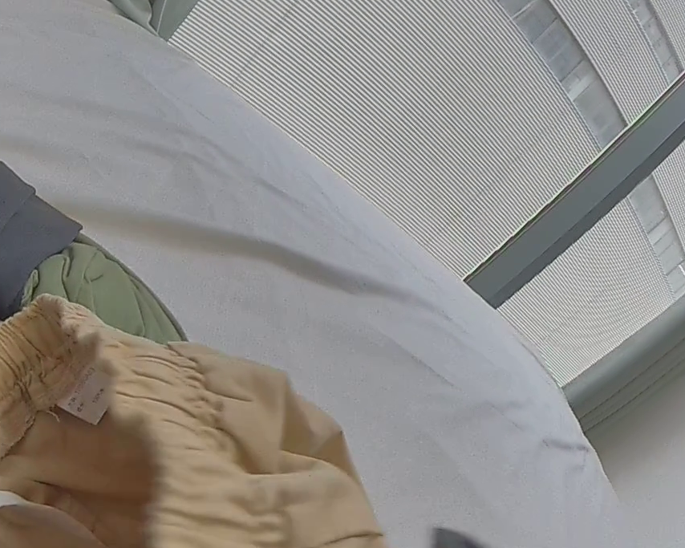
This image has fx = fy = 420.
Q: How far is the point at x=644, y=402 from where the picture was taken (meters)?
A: Approximately 1.707 m.
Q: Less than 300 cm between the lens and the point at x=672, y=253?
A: Yes.
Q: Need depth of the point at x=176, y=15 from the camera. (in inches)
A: It's 34.7 in away.
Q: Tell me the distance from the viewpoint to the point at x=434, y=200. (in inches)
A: I'd estimate 53.0 in.
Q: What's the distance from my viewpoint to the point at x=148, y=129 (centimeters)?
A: Its depth is about 46.8 cm.
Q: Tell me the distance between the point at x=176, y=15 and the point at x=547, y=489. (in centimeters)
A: I get 125.4 cm.
